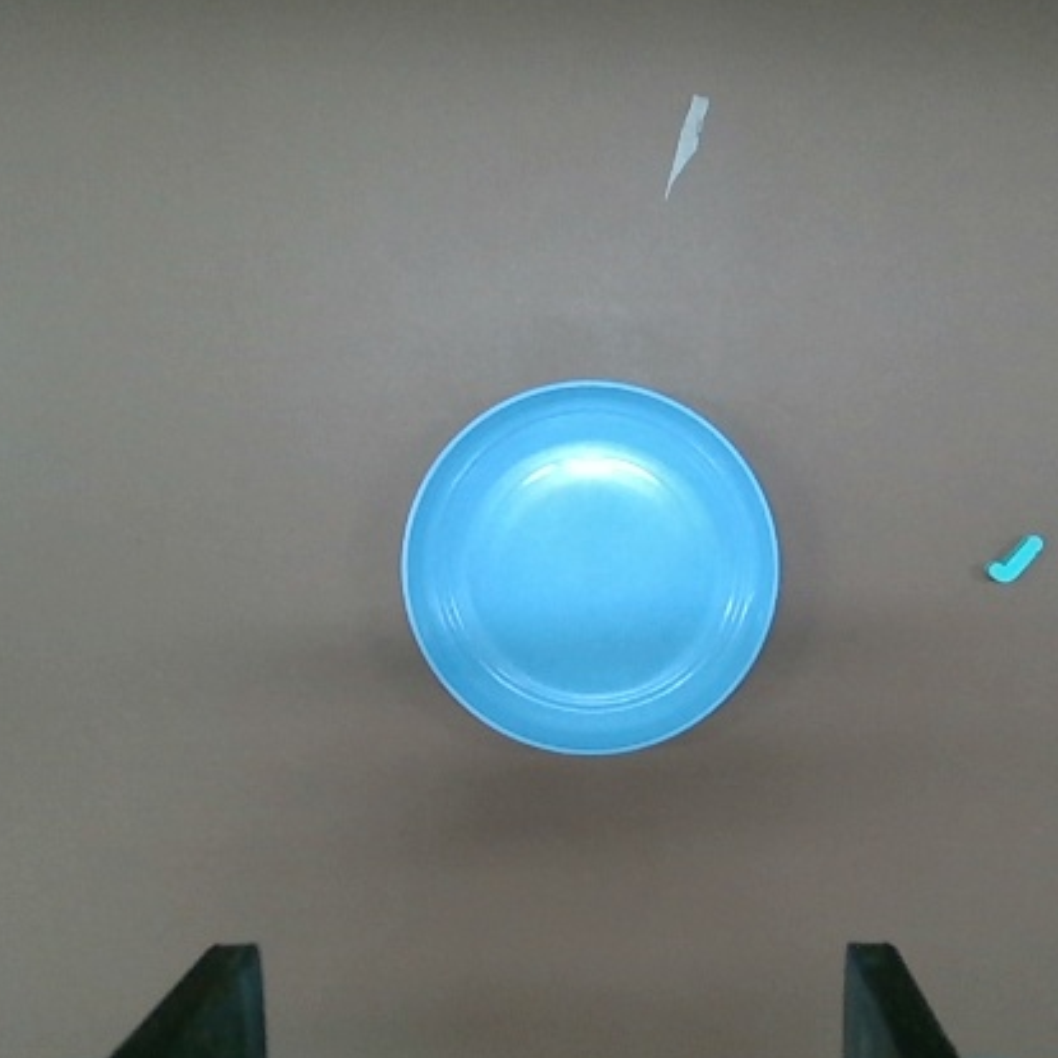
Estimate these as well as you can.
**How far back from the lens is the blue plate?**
53.6 cm

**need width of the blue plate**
19.6 cm

